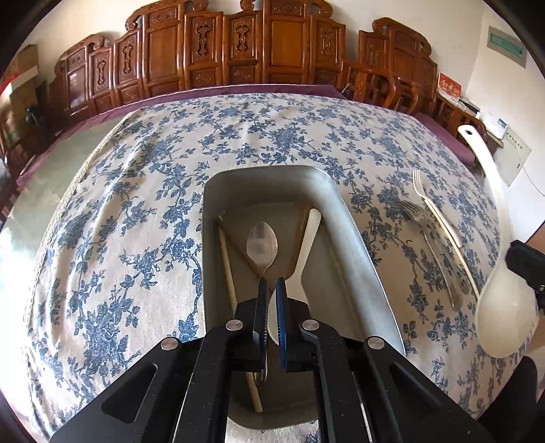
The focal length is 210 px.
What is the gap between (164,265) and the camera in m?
0.19

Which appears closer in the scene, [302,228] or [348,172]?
[302,228]

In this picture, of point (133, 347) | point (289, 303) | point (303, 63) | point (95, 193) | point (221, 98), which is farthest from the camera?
point (303, 63)

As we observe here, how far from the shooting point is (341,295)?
182 mm

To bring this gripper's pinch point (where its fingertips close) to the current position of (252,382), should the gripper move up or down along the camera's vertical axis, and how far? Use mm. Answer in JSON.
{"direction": "down", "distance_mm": 81}

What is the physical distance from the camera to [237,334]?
0.08 meters

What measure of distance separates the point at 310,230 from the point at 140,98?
1344 mm

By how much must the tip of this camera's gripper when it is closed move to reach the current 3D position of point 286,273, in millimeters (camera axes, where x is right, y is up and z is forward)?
(14, -4, 62)

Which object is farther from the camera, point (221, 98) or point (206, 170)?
point (221, 98)

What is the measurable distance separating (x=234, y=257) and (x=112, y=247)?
153 millimetres

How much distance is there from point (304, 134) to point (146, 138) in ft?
1.02

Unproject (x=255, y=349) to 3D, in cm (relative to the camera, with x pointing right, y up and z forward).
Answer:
(-0.7, -4.6, 7.2)

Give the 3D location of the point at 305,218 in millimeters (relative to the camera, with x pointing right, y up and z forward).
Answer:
(37, 15, 232)

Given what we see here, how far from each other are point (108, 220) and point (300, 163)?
284 millimetres

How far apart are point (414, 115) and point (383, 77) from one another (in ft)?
0.68

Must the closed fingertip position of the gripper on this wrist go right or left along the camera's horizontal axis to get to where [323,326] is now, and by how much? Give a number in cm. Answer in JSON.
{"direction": "right", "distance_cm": 2.2}

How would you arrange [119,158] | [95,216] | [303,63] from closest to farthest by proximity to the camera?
[95,216]
[119,158]
[303,63]

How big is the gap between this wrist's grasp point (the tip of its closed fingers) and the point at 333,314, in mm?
79

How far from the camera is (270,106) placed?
44.2 centimetres

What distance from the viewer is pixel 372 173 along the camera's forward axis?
300 millimetres

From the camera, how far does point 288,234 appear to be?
219 millimetres

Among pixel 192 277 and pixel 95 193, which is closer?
pixel 192 277

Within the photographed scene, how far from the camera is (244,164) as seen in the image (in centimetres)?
28.9

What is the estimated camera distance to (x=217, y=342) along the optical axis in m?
0.07

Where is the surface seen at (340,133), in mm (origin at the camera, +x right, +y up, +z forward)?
(139, 201, 377)

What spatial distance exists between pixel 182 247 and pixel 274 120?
32.3cm

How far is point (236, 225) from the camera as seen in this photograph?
0.22 metres
